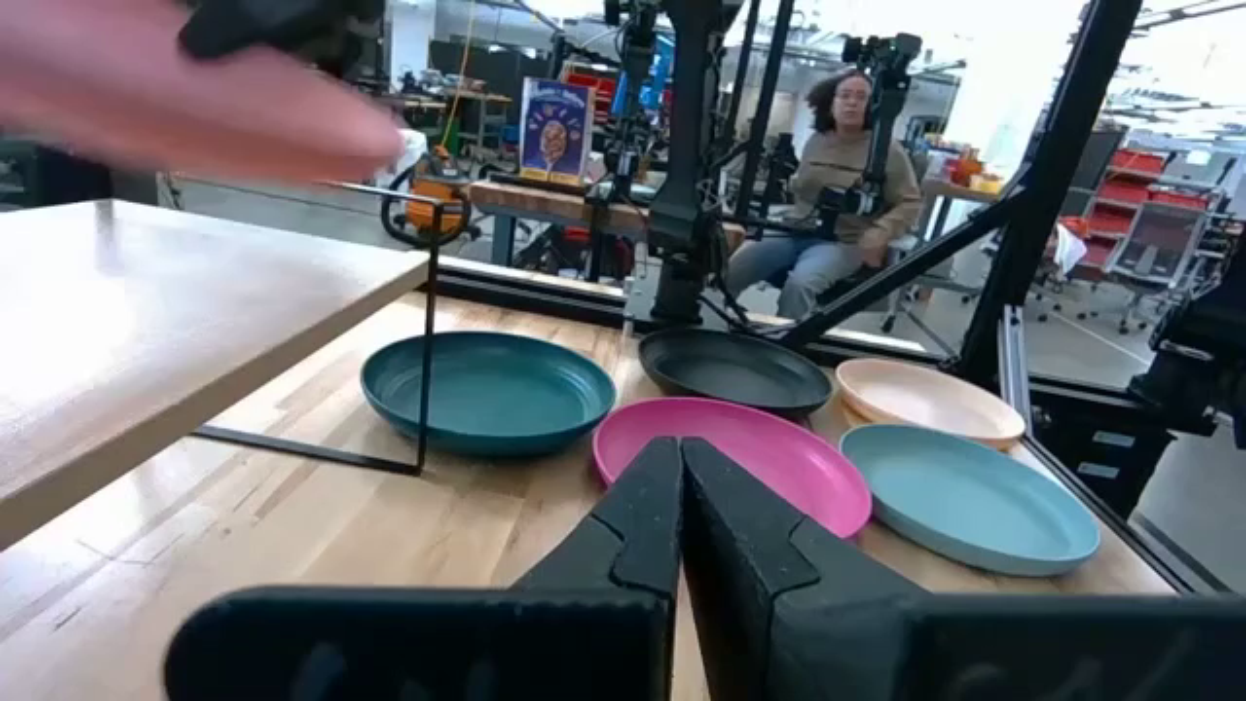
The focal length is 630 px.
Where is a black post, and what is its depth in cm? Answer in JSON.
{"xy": [1044, 193], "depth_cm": 69.1}
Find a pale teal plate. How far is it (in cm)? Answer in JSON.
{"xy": [966, 503], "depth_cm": 51.3}
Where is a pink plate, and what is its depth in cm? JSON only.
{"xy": [789, 458], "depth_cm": 51.1}
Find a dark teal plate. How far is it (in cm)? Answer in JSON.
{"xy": [520, 396], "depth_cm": 54.9}
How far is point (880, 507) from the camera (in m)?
0.463
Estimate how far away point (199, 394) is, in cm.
18.9
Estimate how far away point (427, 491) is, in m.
0.410
